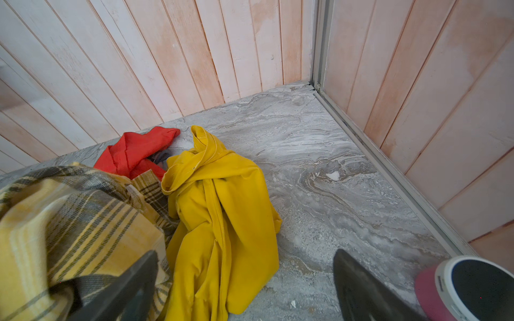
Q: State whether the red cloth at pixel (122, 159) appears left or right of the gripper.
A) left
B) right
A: A) left
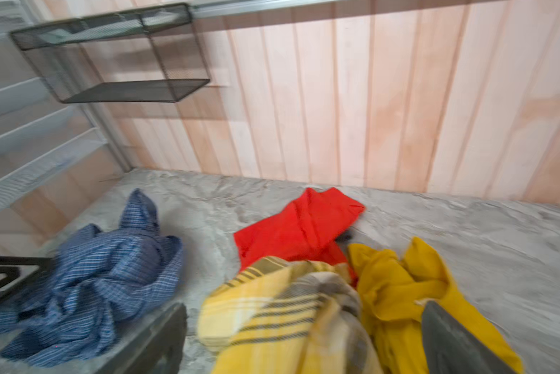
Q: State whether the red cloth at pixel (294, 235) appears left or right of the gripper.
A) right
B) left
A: B) left
